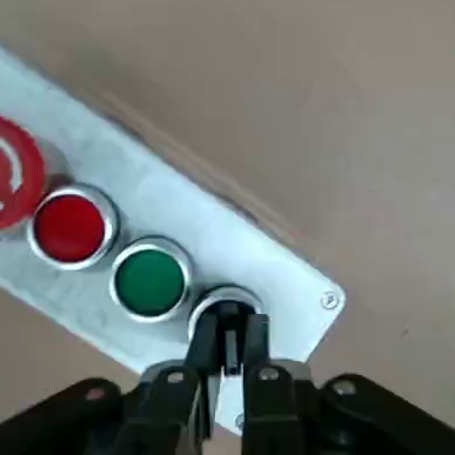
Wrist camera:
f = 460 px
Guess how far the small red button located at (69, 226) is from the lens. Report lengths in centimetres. 15.5
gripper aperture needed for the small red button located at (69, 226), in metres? 0.023
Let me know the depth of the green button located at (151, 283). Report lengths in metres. 0.159
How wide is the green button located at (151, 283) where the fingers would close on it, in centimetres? 2.4
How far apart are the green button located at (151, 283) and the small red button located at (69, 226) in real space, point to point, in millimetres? 34
